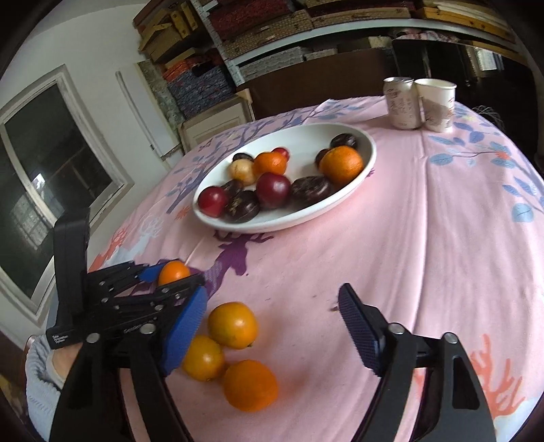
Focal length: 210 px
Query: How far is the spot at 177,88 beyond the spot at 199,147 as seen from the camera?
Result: 0.53 m
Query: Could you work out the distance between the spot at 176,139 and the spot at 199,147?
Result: 0.98 m
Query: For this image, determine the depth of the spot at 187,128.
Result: 1.31 m
